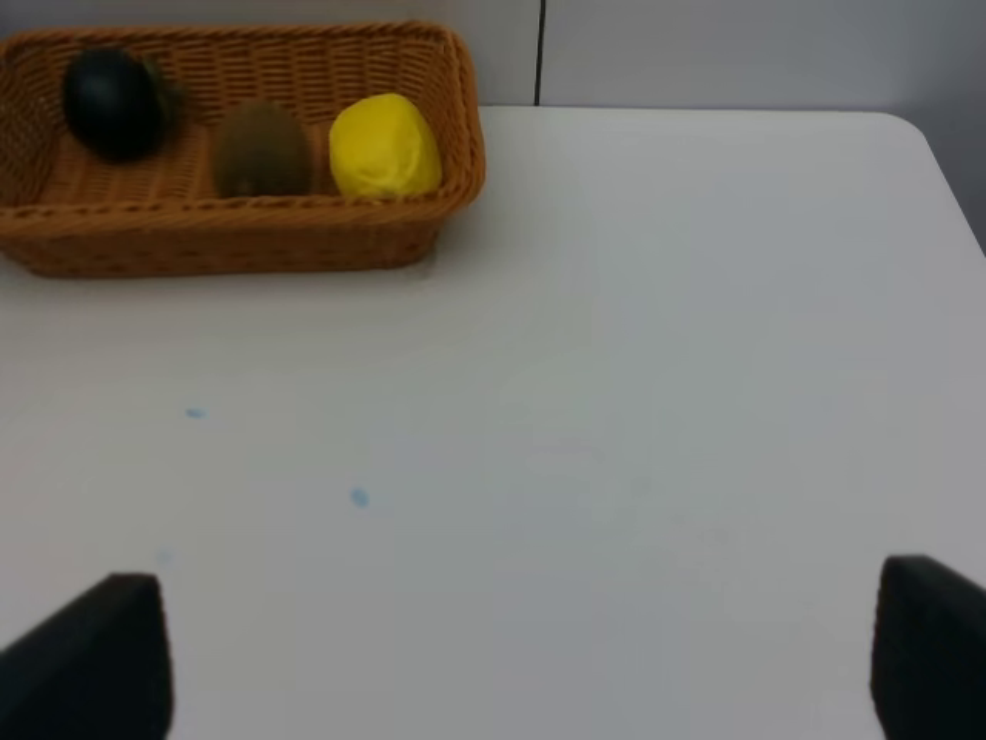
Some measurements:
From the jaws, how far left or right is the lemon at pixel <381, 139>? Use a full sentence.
To be in line with the lemon at pixel <381, 139>, the fingertips should slide 58 mm to the left.
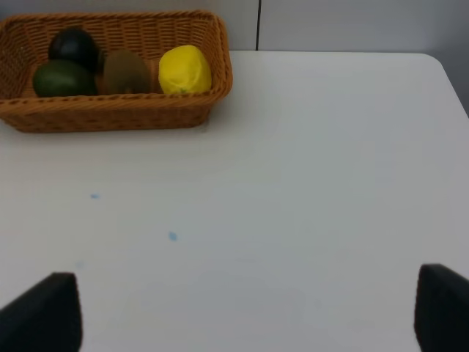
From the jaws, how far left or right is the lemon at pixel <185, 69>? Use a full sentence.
To be in line with the lemon at pixel <185, 69>, the fingertips should slide 54 mm to the left.
